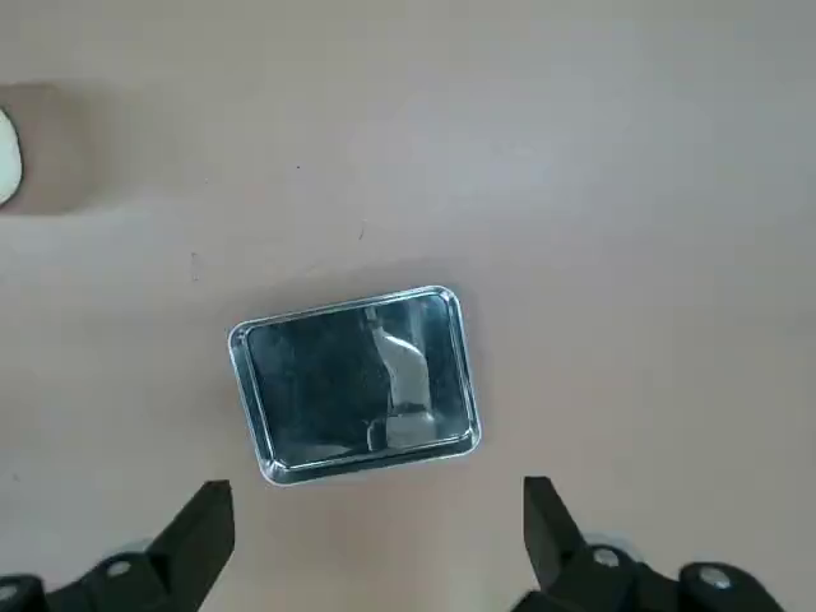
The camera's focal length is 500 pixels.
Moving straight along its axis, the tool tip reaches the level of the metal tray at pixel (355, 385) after 41.8 centimeters.
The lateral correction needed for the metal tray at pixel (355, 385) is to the left.
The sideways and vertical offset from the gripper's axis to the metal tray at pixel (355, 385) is 5.7 centimeters to the left and 8.5 centimeters down.
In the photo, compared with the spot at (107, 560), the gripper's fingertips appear higher.
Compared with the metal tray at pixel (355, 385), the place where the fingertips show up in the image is lower.
